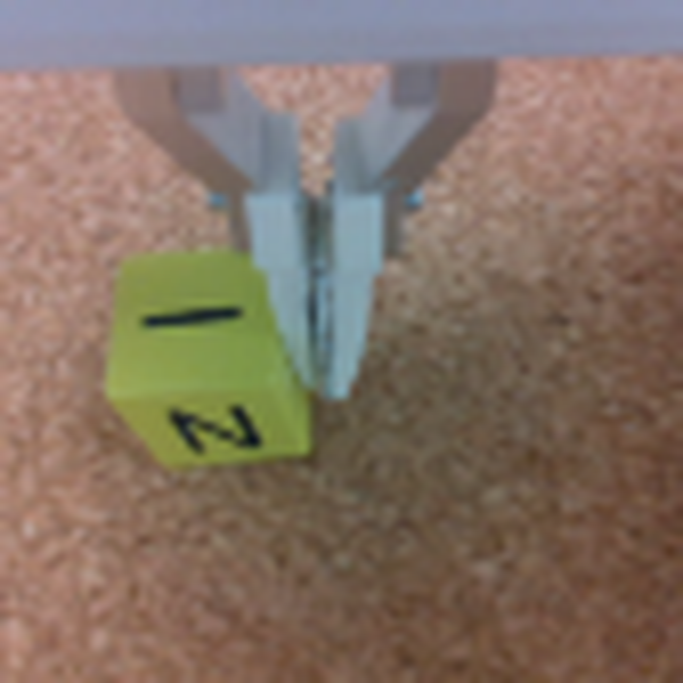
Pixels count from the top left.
Question: Distance from camera: which is greater, the spot at (142, 272) or the spot at (638, 369)?
Answer: The spot at (142, 272).

Question: Tell me the distance from the viewpoint to the yellow block located at (207, 361).
Answer: 24.0 centimetres.

Question: How far into the scene is the spot at (77, 662), counting from the camera?
Answer: 17.4 centimetres.

Question: Report the depth value at the spot at (435, 500).
Answer: 18.5 centimetres.

Question: The spot at (565, 256) closer than 9 centimetres to the lens?
Answer: No.

Question: Given the spot at (500, 386) and the spot at (231, 321), return the one farther from the camera.
Answer: The spot at (231, 321).

